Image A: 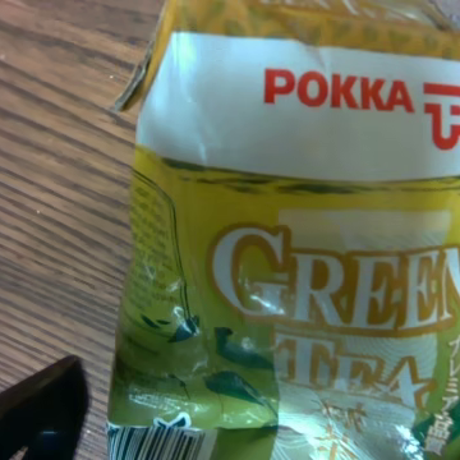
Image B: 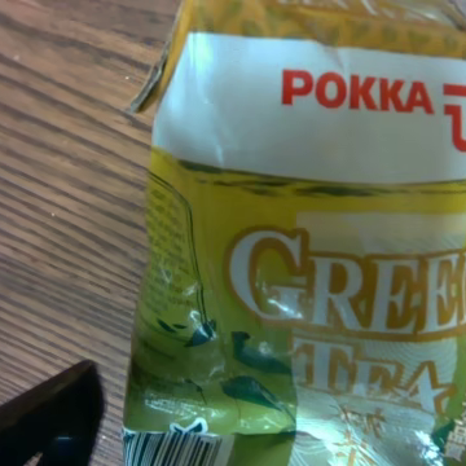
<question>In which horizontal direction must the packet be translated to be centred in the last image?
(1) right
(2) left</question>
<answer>(2) left</answer>
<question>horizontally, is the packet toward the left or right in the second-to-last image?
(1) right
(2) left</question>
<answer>(1) right</answer>
